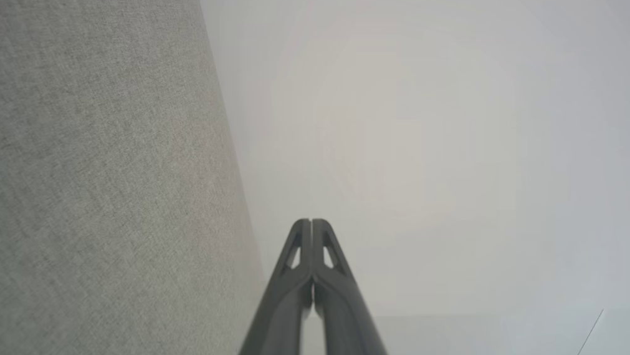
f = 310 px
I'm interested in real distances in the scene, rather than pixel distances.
pixel (204, 60) ↔ pixel (153, 85) distance: 4.9 in
pixel (147, 85) / pixel (125, 21) distance: 1.7 in
far object pixel (77, 80) vs pixel (125, 21): pixel (125, 21)
nearer the camera, pixel (113, 120) or pixel (153, 85): pixel (113, 120)
measured depth of pixel (204, 60): 13.3 in
pixel (67, 67) depth (from camera): 6.1 in
